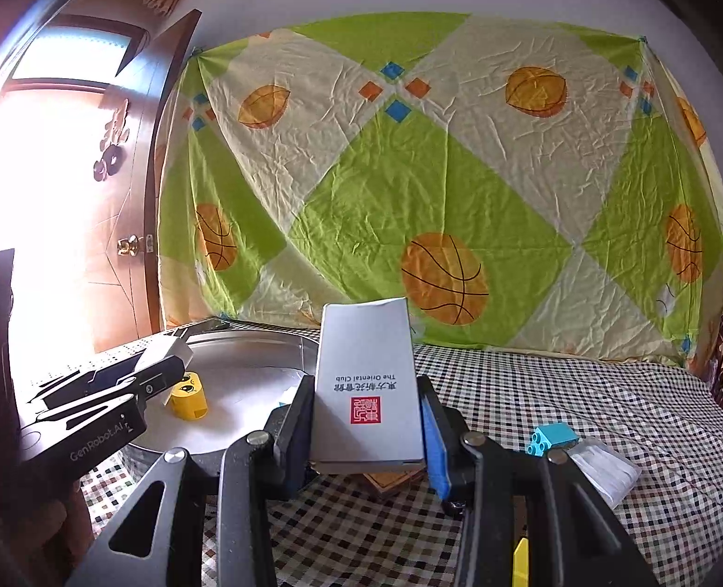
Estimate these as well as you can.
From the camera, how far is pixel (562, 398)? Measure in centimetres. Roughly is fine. 31 centimetres
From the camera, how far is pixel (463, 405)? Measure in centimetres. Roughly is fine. 32 centimetres
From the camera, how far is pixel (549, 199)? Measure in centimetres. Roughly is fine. 39 centimetres
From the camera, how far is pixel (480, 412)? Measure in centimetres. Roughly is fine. 30 centimetres
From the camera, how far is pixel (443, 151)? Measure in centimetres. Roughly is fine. 43 centimetres
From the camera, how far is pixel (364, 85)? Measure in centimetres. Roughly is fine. 45 centimetres
